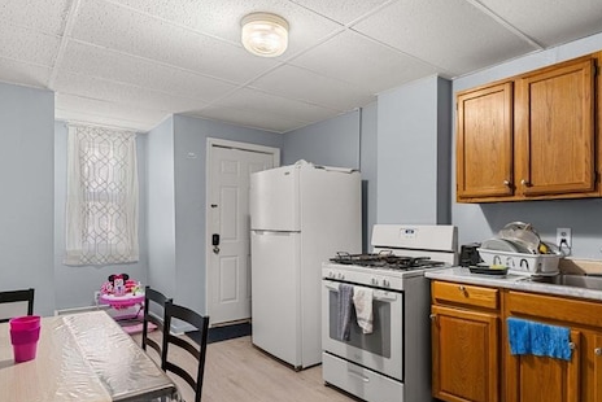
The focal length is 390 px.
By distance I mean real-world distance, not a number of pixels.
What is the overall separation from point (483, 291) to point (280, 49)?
5.88 feet

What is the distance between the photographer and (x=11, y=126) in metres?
3.31

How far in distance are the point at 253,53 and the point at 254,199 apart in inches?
61.0

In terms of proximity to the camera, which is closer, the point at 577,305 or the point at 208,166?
the point at 577,305

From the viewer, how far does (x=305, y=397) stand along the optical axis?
264 centimetres

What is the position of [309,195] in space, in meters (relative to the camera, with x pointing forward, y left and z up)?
(3.33, -0.08, 0.04)

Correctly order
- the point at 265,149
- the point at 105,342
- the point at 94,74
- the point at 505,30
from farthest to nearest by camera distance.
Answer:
1. the point at 265,149
2. the point at 94,74
3. the point at 505,30
4. the point at 105,342

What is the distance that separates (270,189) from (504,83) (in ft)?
6.66

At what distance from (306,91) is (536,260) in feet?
7.29

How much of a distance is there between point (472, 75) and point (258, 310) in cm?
268

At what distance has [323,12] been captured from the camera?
2179mm

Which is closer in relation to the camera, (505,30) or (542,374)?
(542,374)

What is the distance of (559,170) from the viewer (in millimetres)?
2118

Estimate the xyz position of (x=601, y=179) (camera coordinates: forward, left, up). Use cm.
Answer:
(197, -158, 11)

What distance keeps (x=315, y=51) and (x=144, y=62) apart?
1224 millimetres

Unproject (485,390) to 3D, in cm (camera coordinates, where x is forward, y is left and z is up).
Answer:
(206, -104, -107)

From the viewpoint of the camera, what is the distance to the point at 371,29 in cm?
234

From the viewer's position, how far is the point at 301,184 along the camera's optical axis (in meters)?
3.29

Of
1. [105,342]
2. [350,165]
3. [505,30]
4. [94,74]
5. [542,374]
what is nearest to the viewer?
[105,342]

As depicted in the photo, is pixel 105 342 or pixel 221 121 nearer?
pixel 105 342

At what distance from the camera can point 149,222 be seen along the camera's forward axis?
5.00 m

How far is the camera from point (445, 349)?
7.43 feet

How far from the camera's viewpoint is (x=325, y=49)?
2.63m
